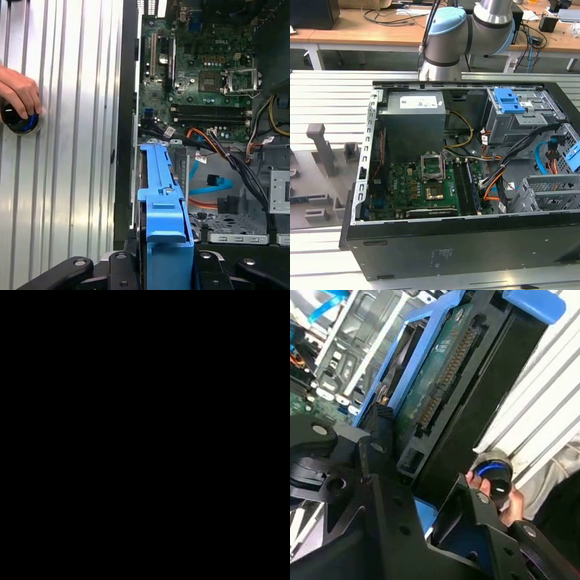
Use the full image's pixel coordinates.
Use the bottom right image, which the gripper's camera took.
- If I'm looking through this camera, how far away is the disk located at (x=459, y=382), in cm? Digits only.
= 12.0
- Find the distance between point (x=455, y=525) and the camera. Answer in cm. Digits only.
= 12.1
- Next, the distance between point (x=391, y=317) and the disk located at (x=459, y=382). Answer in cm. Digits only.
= 20.8
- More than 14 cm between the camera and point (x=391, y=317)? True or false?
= True.
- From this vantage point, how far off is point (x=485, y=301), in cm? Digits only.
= 11.8
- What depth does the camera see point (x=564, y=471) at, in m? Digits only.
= 0.866
